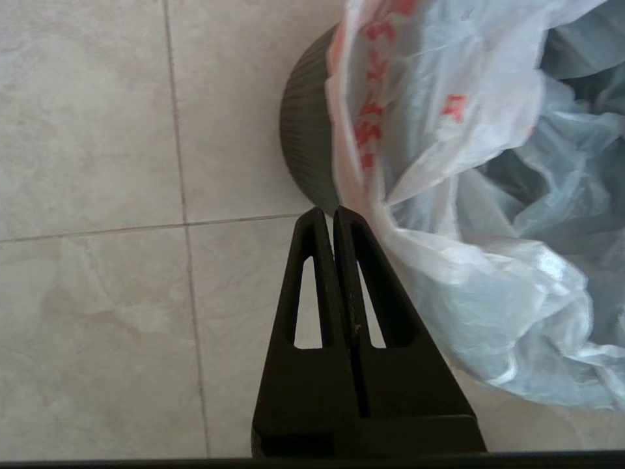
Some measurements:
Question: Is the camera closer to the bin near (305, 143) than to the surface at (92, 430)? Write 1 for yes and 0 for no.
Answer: 1

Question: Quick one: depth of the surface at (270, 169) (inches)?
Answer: 16.1

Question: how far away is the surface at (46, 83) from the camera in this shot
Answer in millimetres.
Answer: 337

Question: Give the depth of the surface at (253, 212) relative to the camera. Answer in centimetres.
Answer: 41.5

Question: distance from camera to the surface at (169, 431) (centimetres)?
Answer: 44.9

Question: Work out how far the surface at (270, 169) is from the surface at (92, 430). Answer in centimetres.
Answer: 32.5

